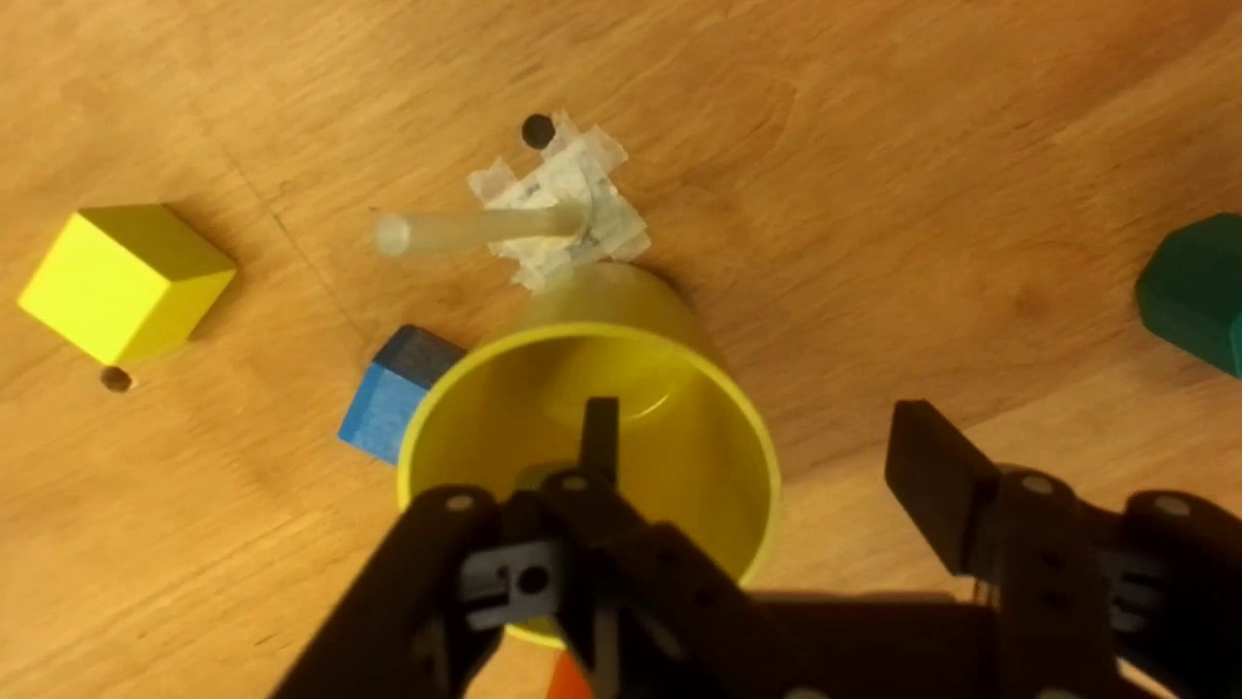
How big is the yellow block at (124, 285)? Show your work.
Real size ~ 4.5 cm
Edges: (81, 349), (174, 213)
Size in the image = sqrt((174 - 81)**2 + (349 - 213)**2) = 165 px
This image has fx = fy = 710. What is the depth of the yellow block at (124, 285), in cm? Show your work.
Distance from the camera = focal length * real size / size in the image = 710 * 4.5 / 165 = 19.4 cm
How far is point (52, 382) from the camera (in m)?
0.23
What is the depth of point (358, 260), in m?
0.21
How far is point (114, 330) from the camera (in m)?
0.19
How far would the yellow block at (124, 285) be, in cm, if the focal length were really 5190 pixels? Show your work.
Distance from the camera = focal length * real size / size in the image = 5190 * 4.5 / 165 = 141.5 cm
